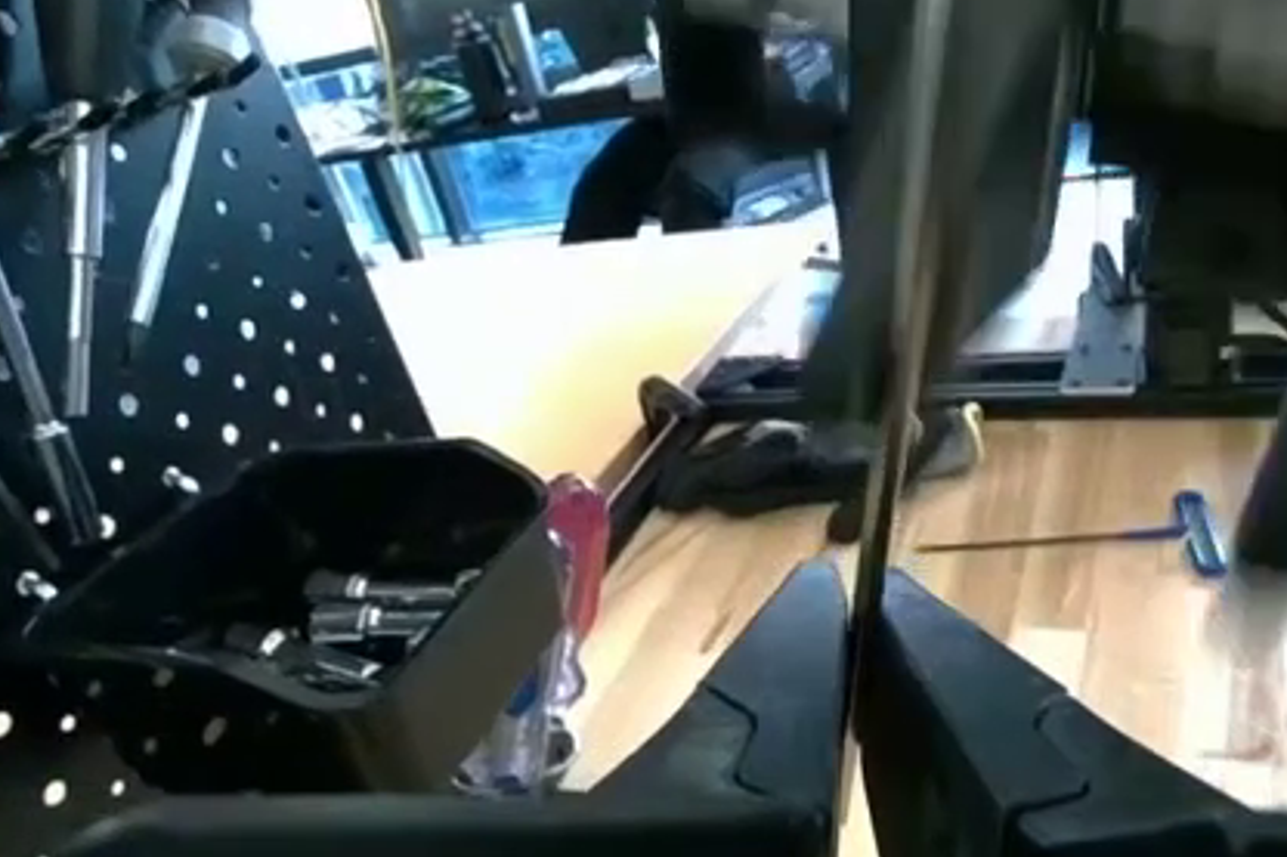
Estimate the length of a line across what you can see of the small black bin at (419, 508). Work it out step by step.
Physical span ≈ 12.9 cm
Opposite edges: (38, 615), (561, 615)
Span in pixels = 561 − 38 = 523 px
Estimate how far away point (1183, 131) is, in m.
0.13
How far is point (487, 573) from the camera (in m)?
0.25
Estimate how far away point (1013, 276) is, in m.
0.12
